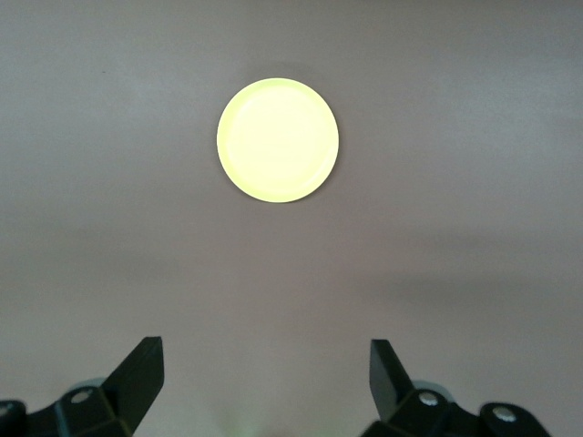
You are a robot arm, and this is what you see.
the yellow plate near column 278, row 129 from gripper fingertips:
43.1 centimetres
